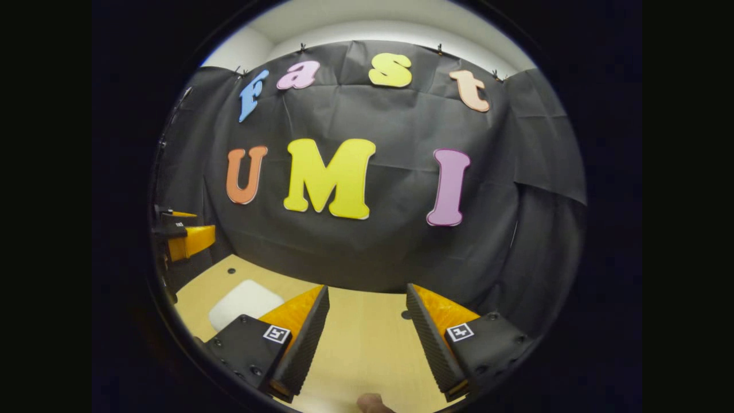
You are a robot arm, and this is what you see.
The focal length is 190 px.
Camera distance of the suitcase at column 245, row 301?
Roughly 52.3 centimeters
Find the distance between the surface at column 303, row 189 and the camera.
Roughly 65.5 centimeters
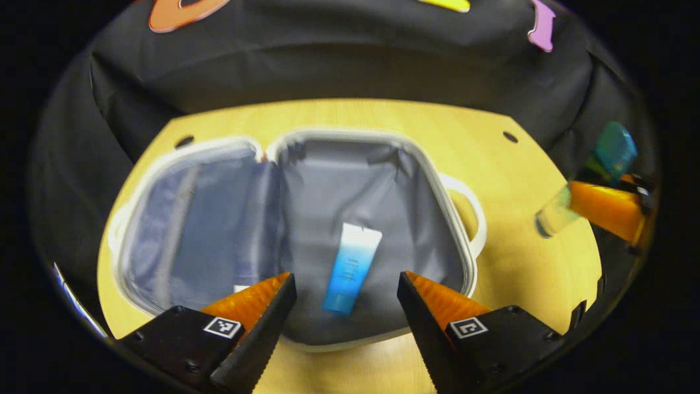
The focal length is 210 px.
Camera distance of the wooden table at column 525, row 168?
Roughly 33.9 centimeters
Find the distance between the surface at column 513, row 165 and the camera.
Roughly 34.1 centimeters
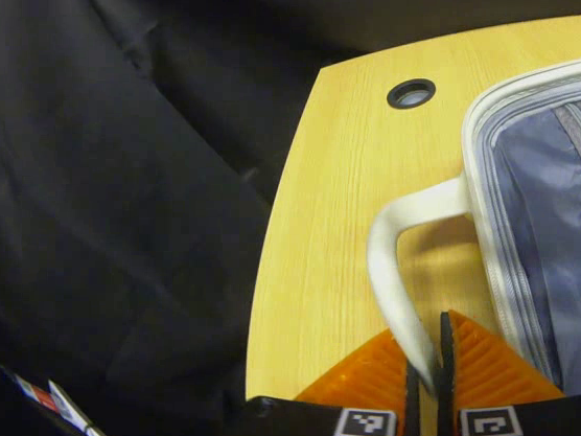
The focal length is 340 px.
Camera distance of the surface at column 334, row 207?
Roughly 24.3 centimeters
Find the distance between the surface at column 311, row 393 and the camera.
Roughly 9.3 centimeters
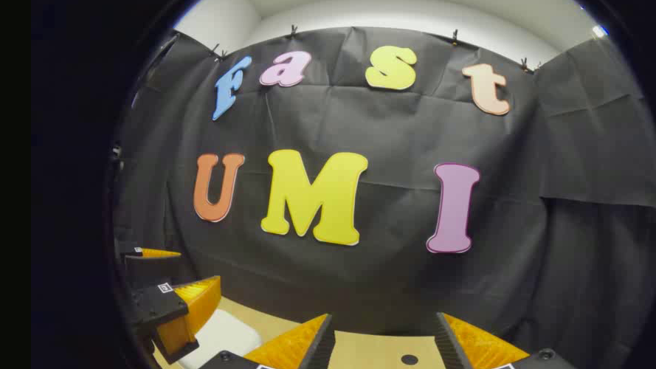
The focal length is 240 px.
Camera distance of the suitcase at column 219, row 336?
Roughly 52.2 centimeters
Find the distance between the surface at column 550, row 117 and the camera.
Roughly 65.2 centimeters
